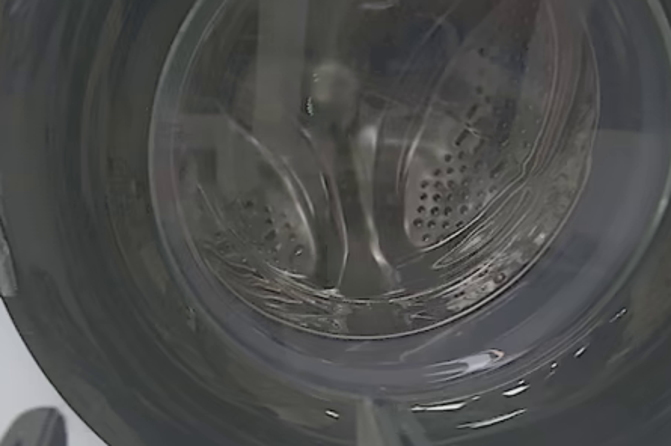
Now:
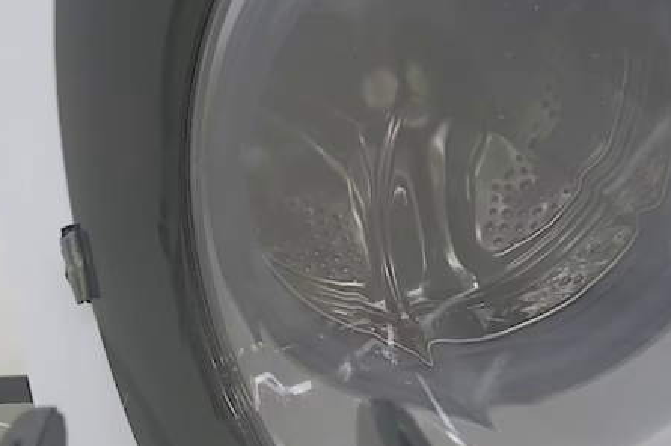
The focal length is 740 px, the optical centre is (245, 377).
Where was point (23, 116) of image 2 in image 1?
out of view
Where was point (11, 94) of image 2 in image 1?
out of view
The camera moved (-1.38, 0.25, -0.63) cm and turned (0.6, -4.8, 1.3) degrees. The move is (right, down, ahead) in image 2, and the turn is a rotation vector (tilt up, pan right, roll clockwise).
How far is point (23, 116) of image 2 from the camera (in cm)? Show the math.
Same point in image 1: out of view, so can't triangulate
Depth: about 43.1 cm
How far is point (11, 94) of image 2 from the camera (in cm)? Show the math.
Same point in image 1: out of view, so can't triangulate
Depth: about 42.6 cm
